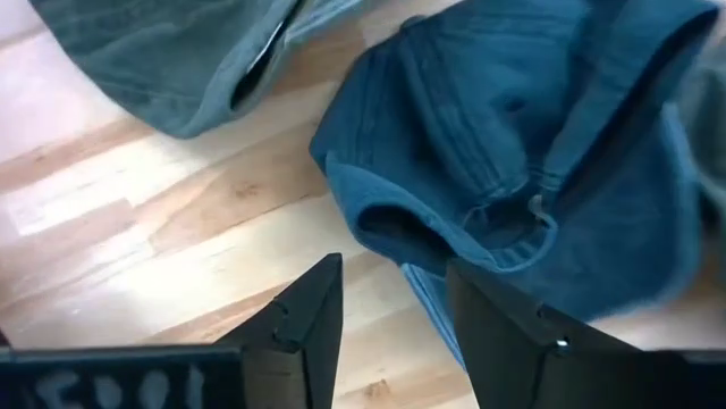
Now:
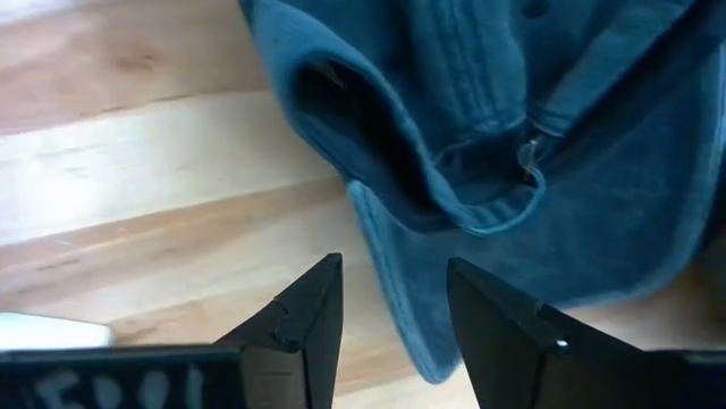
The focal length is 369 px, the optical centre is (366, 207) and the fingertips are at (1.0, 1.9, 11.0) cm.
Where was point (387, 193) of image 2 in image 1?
[426, 262]
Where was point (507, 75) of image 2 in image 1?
[504, 156]
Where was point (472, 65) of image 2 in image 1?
[476, 155]
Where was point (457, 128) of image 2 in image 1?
[476, 197]
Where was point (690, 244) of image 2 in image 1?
[691, 253]
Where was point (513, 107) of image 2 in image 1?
[514, 176]
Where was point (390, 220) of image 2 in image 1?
[431, 277]
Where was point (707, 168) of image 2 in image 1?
[681, 196]
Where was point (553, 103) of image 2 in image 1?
[546, 167]
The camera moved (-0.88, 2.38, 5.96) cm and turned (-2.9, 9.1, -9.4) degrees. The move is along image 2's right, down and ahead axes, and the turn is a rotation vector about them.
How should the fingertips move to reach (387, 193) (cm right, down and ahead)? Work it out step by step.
Match in image 1: (426, 262)
Lens distortion: small
Without the rotation = (426, 262) rotated by (2.9, -9.1, 9.4) degrees = (359, 247)
Parallax in y = 247 − 193 = 54 px
Pixels from centre = 247 − 207 = 40 px
Depth = (focal length × move down − pixels from centre × move ahead) / parallax = (369 × 2.38 − 40 × 5.96) / 54 = (878.22 − 238.4) / 54 = 639.82 / 54 = 11.8 cm
Right of the camera = (x − centre x) × depth / focal length = (387 − 366) × 11.8 / 369 = 0.7 cm
Down from the camera = (y − centre y) × depth / focal length = (193 − 207) × 11.8 / 369 = -0.4 cm
From the fingertips = (right, down, depth) − fingertips = (0.7, -0.4, 11.8) − (1.0, 1.9, 11.0) = (-0.3, -2.3, 0.8) cm
Between the fingers? no
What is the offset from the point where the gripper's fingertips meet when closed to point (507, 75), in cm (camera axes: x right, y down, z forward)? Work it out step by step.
Match in image 1: (504, 156)
Lens distortion: small
Without the rotation = (504, 156) rotated by (2.9, -9.1, 9.4) degrees = (449, 157)
Parallax in y = 157 − 75 = 82 px
Pixels from centre = 157 − 207 = -50 px
Depth = (focal length × move down − pixels from centre × move ahead) / parallax = (369 × 2.38 − (-50) × 5.96) / 82 = (878.22 − (-298)) / 82 = 1176.22 / 82 = 14.3 cm
Right of the camera = (x − centre x) × depth / focal length = (507 − 366) × 14.3 / 369 = 5.5 cm
Down from the camera = (y − centre y) × depth / focal length = (75 − 207) × 14.3 / 369 = -5.1 cm
From the fingertips = (right, down, depth) − fingertips = (5.5, -5.1, 14.3) − (1.0, 1.9, 11.0) = (4.5, -7.0, 3.3) cm
Between the fingers? no
